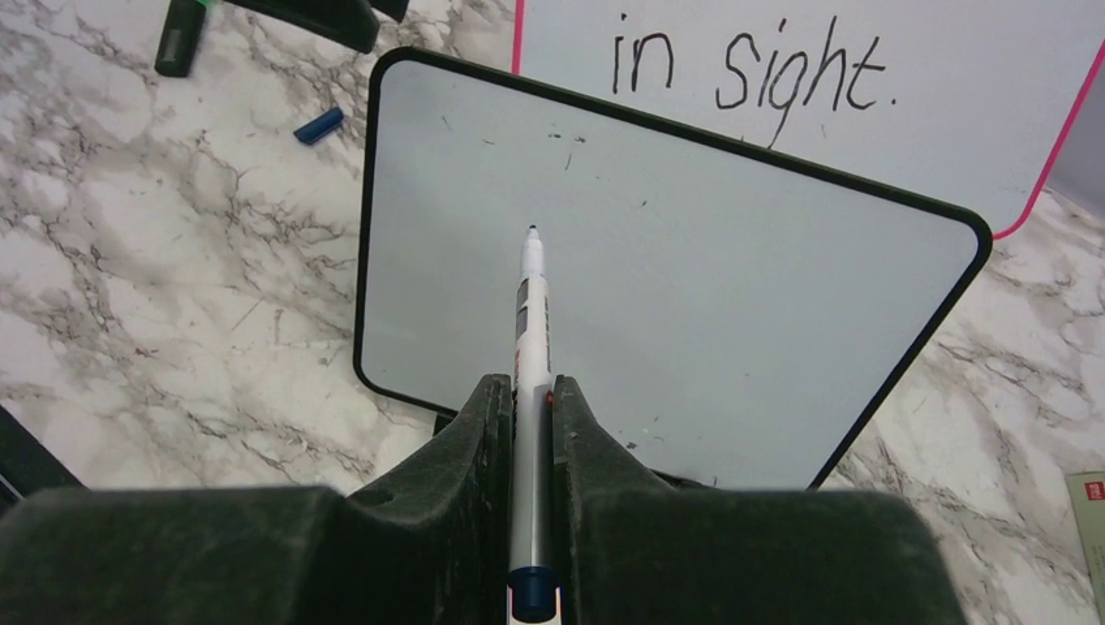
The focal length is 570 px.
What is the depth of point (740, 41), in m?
0.394
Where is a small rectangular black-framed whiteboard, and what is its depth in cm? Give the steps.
Location: (761, 276)
Endpoints: (362, 210), (905, 369)
Size in the image = √((905 - 362)² + (369 - 210)²) = 566 px
True size ≈ 29.7 cm
Depth = focal length · true size / size in the image = 570 · 29.7 / 566 = 29.9 cm
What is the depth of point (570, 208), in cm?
27.9
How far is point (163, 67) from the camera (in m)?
0.453
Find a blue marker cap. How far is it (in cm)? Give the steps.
Location: (319, 126)
Endpoints: (299, 140), (342, 113)
Size in the image = √((342 - 299)² + (140 - 113)²) = 51 px
True size ≈ 4.1 cm
Depth = focal length · true size / size in the image = 570 · 4.1 / 51 = 45.8 cm
